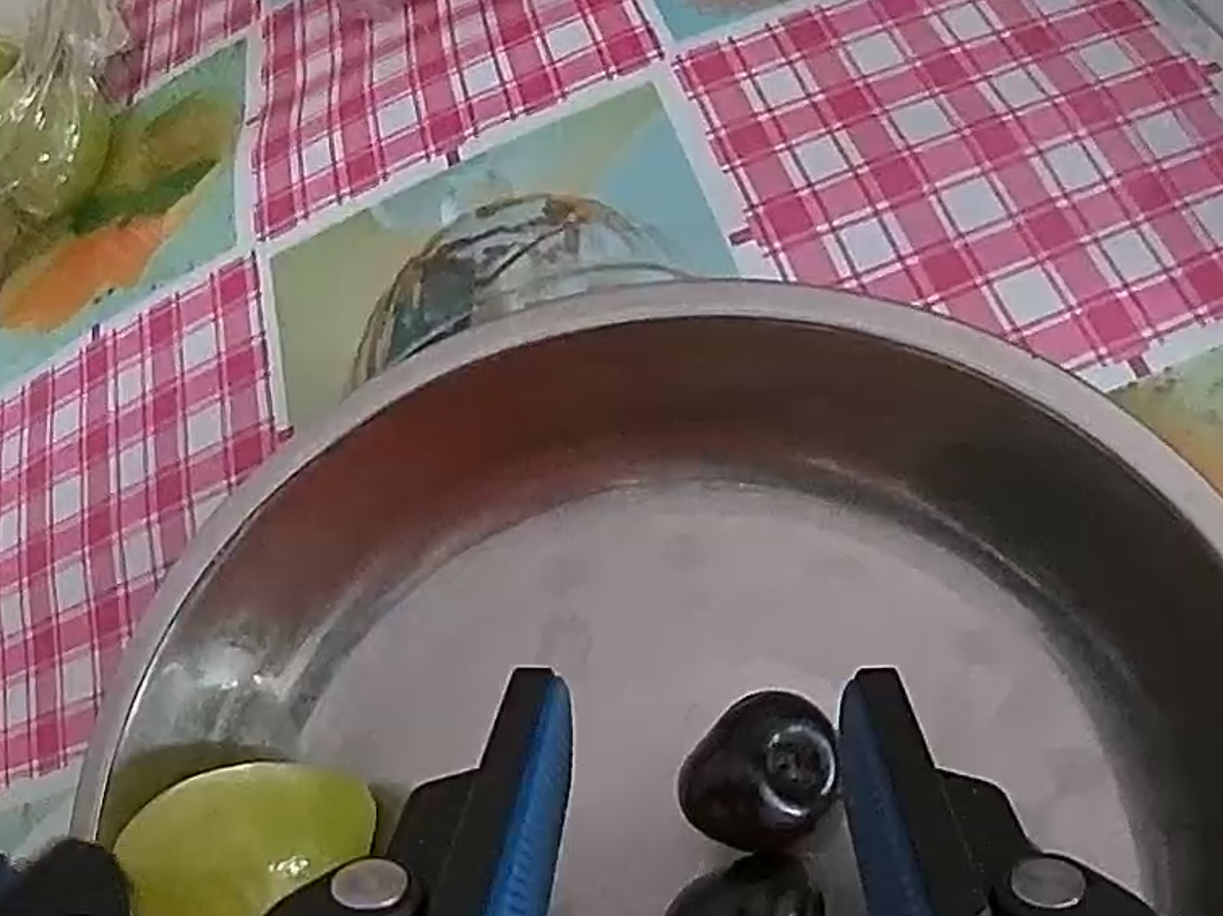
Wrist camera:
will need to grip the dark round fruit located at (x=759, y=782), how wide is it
2.3 cm
